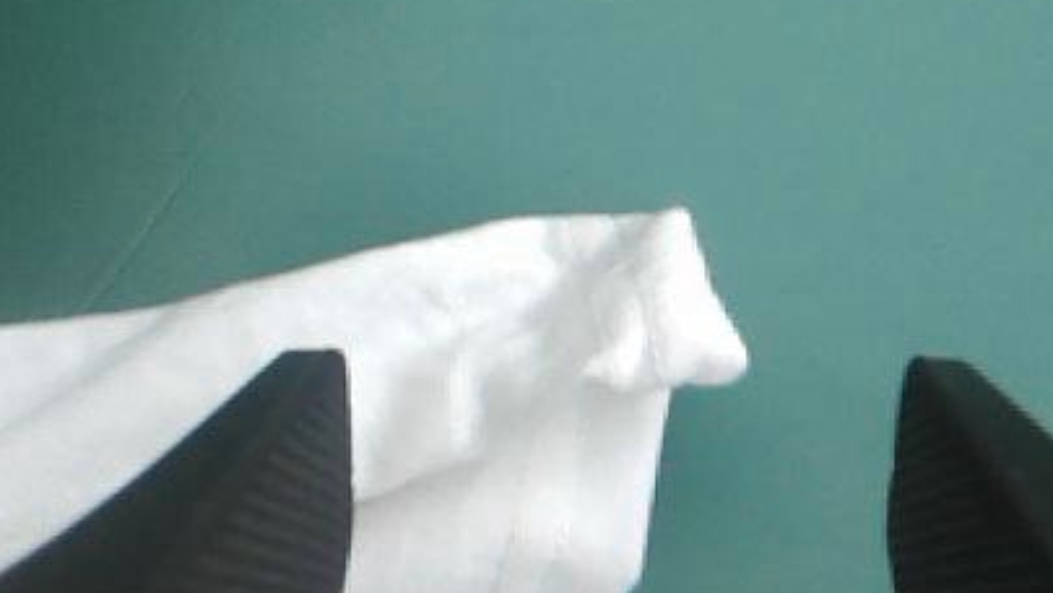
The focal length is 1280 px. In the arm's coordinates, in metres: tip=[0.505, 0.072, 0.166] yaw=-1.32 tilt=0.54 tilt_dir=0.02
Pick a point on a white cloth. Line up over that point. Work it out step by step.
White cloth: pixel (518, 352)
Going straight down, the gripper lands at: (552, 396)
Gap right in the image: about -0.006 m
Gap up in the image: about 0.007 m
Image right, in the arm's axes = (cos(yaw), sin(yaw)) = (cos(-1.32), sin(-1.32)) = (0.248, -0.969)
Image up, in the arm's axes = (-sin(yaw), cos(yaw)) = (0.969, 0.248)
Move = gap right * image right + gap up * image up = -0.006 * (0.248, -0.969) + 0.007 * (0.969, 0.248) = (0.005, 0.008) m
Goal = tip + move = (0.505, 0.072) + (0.005, 0.008) = (0.510, 0.080) m
Length of the move = sqrt(0.005^2 + 0.008^2) = 0.009 m
Lined up before the move (within 0.02 m)? 0.009 < 0.02, so yes
